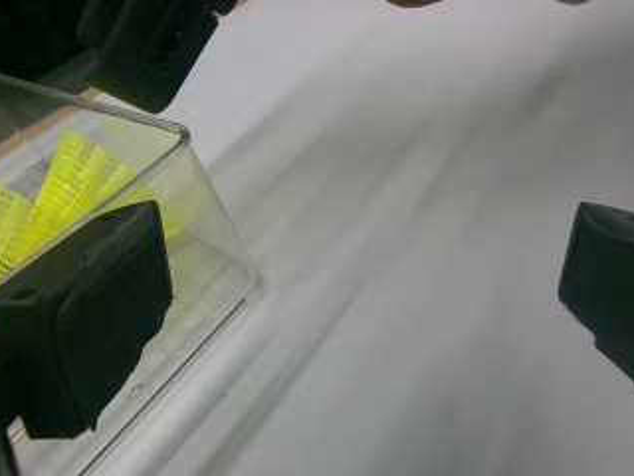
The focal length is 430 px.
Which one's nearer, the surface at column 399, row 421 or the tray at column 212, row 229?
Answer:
surface at column 399, row 421
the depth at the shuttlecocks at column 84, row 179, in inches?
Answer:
7.1
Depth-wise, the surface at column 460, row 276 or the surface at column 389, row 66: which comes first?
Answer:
surface at column 460, row 276
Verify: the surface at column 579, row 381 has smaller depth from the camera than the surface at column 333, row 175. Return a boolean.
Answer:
true
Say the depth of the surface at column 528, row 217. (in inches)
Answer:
7.1
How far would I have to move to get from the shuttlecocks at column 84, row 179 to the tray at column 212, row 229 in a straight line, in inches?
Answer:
2.6
